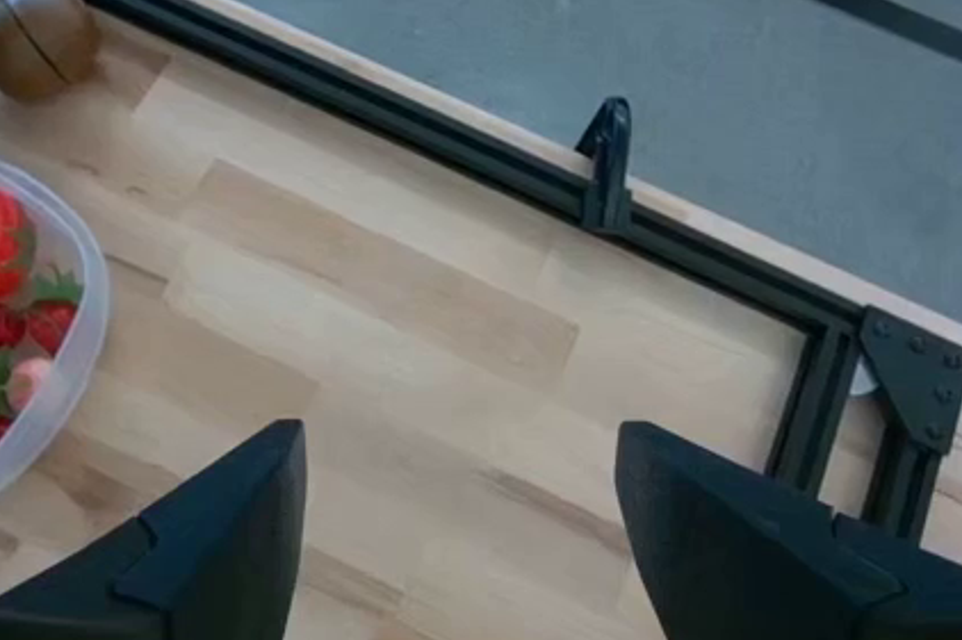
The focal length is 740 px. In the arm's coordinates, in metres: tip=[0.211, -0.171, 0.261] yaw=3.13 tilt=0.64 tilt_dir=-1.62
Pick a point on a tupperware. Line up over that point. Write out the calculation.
Tupperware: pixel (28, 456)
Where the gripper would land: (418, 517)
Error right in the picture ≈ -0.173 m
Error up in the picture ≈ 0.023 m
Picture right, in the arm's axes = (cos(yaw), sin(yaw)) = (cos(3.13), sin(3.13)) = (-1.000, 0.012)
Picture up, in the arm's axes = (-sin(yaw), cos(yaw)) = (-0.012, -1.000)
Move = error right × picture right + error up × picture up = -0.173 × (-1.000, 0.012) + 0.023 × (-0.012, -1.000) = (0.173, -0.025) m
Target = tip + move = (0.211, -0.171) + (0.173, -0.025) = (0.384, -0.196) m
Distance to move = √(0.173² + (-0.025)²) = 0.175 m
Lined up to begin with (within 0.02 m)? 0.175 ≥ 0.02, so no
